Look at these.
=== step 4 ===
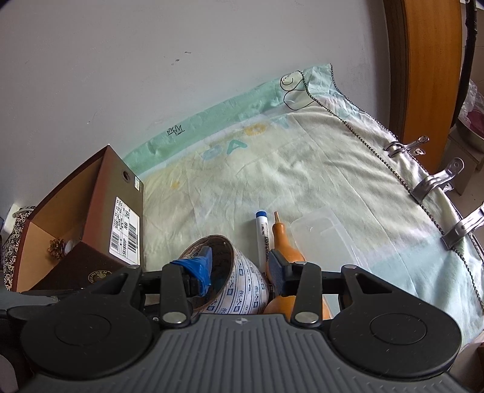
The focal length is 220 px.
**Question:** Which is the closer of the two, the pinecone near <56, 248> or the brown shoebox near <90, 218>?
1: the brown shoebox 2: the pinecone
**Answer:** 1

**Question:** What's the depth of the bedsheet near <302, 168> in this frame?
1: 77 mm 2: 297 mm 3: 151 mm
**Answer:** 2

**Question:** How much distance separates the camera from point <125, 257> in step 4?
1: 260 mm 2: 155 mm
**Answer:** 1

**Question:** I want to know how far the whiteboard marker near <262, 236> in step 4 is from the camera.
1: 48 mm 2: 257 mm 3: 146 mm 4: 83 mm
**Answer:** 2

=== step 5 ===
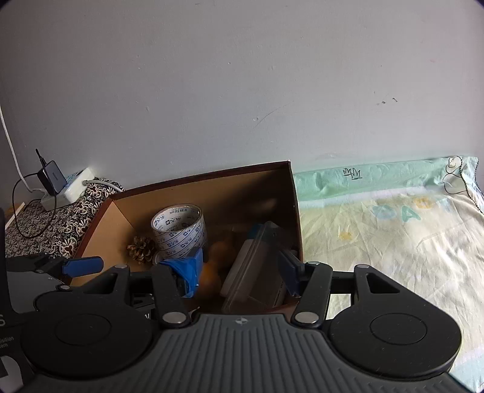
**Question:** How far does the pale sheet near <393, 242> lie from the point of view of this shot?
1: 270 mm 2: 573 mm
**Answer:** 1

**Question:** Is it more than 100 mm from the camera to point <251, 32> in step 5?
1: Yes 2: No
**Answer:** 1

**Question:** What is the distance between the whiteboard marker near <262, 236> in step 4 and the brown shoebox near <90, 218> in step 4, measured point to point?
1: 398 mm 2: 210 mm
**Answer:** 2

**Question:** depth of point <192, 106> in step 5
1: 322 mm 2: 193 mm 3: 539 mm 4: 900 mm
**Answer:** 1

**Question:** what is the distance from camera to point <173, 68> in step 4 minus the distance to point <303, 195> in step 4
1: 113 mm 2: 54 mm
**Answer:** 2

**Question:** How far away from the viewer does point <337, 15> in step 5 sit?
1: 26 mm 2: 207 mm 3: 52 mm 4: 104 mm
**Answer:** 2

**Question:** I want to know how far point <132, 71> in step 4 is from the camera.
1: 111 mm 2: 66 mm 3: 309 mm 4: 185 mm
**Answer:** 3

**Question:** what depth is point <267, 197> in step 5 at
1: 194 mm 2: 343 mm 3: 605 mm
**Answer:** 2

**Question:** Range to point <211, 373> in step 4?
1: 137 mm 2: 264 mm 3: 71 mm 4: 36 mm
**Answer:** 4

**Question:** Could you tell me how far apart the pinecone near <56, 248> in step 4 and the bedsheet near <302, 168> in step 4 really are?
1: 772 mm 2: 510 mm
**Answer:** 2

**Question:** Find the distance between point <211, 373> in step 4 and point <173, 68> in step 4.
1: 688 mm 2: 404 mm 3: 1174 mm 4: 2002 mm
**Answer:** 2

